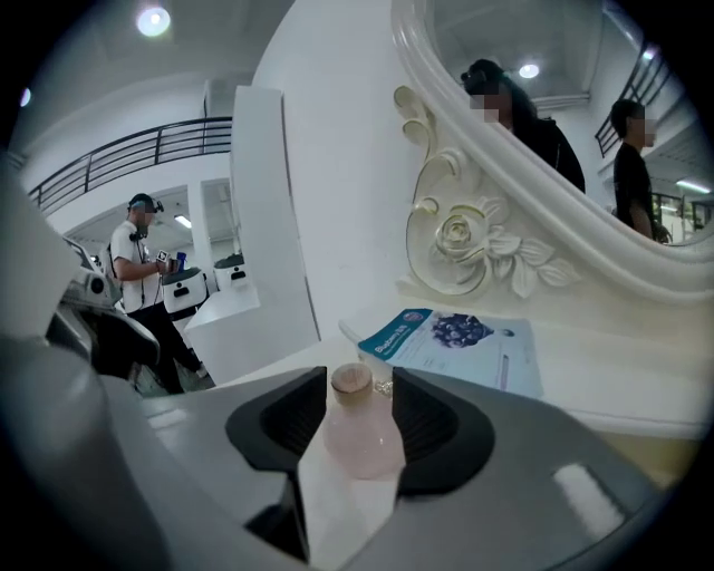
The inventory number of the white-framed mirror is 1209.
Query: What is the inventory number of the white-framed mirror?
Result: 1209
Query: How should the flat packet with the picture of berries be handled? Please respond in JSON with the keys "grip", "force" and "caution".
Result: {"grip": "pinch by one edge", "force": "gentle", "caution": "avoid creasing or puncturing the packet"}
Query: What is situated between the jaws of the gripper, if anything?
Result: A small pinkish bottle with a cork-like stopper
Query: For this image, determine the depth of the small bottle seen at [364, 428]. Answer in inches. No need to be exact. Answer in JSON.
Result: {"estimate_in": 6}
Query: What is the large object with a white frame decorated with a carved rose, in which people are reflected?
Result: An ornate mirror
